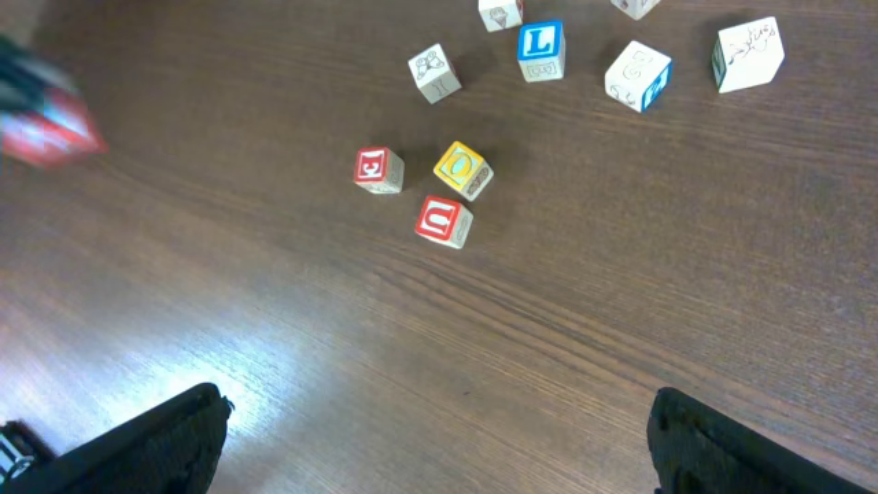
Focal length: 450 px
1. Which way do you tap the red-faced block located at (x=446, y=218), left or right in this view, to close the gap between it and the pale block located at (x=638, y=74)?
right
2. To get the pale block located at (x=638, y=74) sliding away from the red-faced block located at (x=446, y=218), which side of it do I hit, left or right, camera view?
left
